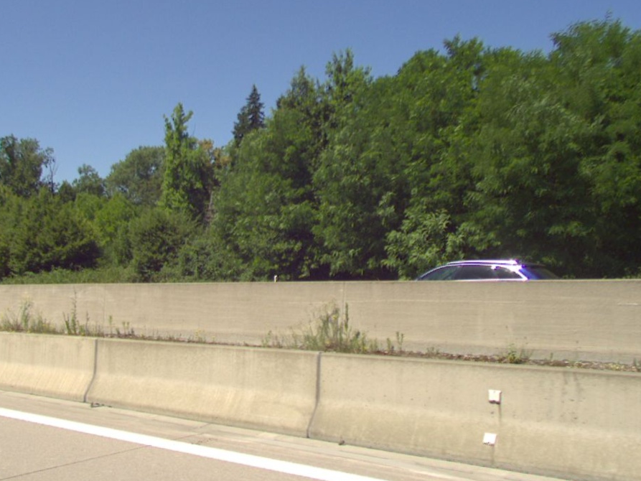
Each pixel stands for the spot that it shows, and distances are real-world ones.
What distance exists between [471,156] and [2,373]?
926 inches

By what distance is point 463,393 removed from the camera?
6.58 meters

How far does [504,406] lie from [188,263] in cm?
3538

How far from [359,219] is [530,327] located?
24537 millimetres

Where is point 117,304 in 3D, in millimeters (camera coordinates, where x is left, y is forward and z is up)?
(3608, 12309, -1089)

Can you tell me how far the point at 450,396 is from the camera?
6573 mm

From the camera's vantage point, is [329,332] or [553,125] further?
[553,125]

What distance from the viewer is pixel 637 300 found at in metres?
8.05

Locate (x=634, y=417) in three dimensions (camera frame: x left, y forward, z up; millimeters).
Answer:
(-2351, 5887, -1324)

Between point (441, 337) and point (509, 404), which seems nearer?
point (509, 404)

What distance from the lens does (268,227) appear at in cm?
3555

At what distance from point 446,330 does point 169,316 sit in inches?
186

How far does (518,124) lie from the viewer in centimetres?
3042

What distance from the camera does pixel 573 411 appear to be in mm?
6099

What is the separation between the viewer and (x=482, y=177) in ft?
111

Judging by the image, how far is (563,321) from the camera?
332 inches

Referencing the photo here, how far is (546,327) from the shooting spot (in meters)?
8.47

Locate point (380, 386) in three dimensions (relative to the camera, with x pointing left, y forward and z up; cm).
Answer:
(-56, 696, -136)

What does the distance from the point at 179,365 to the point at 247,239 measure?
32282mm

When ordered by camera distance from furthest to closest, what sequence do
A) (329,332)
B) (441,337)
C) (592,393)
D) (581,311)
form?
1. (329,332)
2. (441,337)
3. (581,311)
4. (592,393)

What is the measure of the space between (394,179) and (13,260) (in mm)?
32079

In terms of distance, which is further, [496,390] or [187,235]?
[187,235]

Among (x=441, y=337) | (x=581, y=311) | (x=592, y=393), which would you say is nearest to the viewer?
(x=592, y=393)
